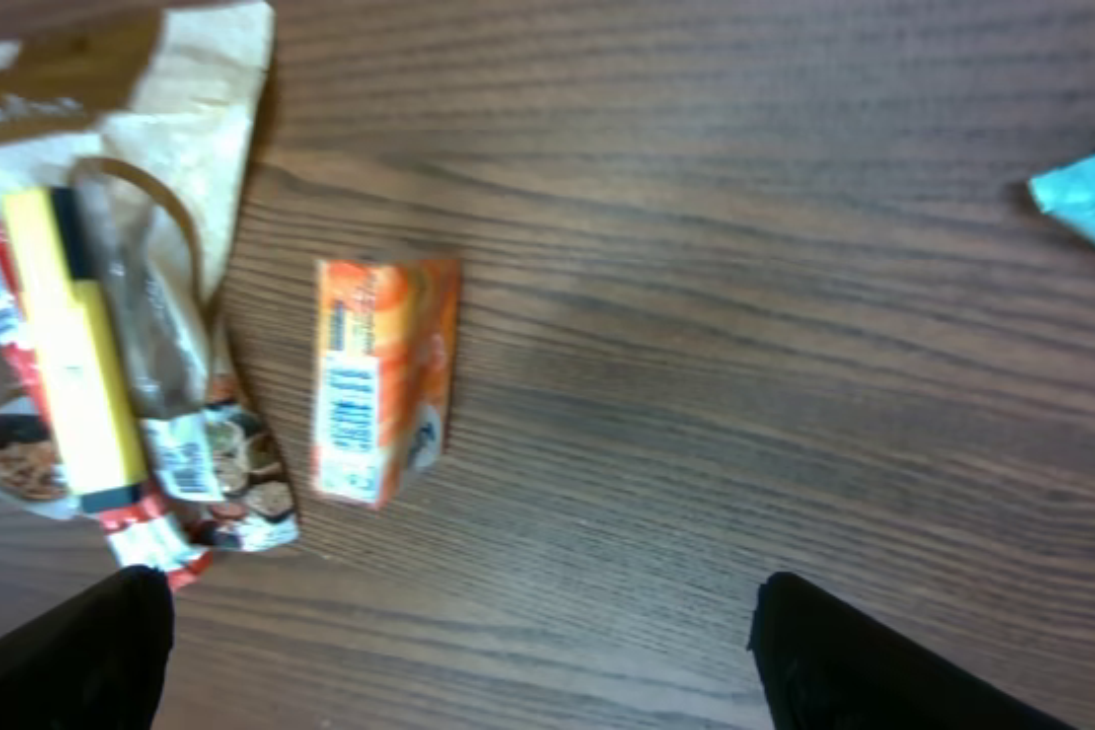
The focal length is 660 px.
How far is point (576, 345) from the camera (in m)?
0.219
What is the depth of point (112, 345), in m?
0.237
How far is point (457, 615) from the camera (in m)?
0.256
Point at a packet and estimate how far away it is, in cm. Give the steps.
Location: (388, 303)
Edges: (381, 504), (389, 262)
Span in pixels = √((389 − 381)² + (504 − 262)²) = 242 px
Physical span ≈ 7.2 cm
Distance = focal length × physical span ÷ span in pixels = 660 × 7.2 ÷ 242 = 19.6 cm
